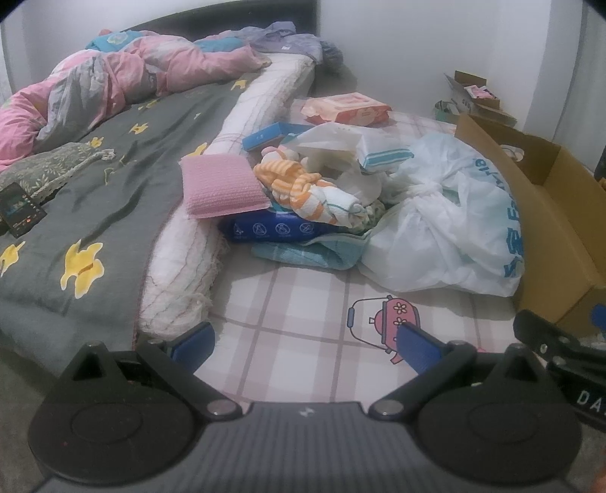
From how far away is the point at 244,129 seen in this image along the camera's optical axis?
42.0 centimetres

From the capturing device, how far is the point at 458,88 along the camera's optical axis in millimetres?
1506

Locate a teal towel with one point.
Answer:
(306, 256)

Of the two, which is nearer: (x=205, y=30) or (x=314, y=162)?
(x=314, y=162)

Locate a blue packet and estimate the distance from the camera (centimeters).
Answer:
[273,227], 29.4 centimeters

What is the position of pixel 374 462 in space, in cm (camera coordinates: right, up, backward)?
(1.3, -3.9, -4.2)

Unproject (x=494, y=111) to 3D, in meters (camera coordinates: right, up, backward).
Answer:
(1.171, 0.894, -1.307)

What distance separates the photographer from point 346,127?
0.893ft

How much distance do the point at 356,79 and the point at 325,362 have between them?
2.051 meters

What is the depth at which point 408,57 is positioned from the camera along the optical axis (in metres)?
1.528

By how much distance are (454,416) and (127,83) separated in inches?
45.37

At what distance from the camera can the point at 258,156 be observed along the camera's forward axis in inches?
16.18

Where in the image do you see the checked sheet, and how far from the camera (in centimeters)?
[287, 314], 27.4 centimeters

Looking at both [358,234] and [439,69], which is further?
[439,69]

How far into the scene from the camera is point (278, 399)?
21.8cm

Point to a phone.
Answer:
(21, 214)

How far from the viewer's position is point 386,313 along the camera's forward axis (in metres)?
0.278

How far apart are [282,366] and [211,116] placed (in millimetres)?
485

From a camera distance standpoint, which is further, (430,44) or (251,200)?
(430,44)

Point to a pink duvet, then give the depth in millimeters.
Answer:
(113,79), 680 millimeters

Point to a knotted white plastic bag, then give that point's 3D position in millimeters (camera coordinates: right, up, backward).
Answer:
(447, 224), at (134, 29, -247)

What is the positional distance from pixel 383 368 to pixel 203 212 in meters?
0.226

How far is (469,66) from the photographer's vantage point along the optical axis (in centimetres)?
144.7
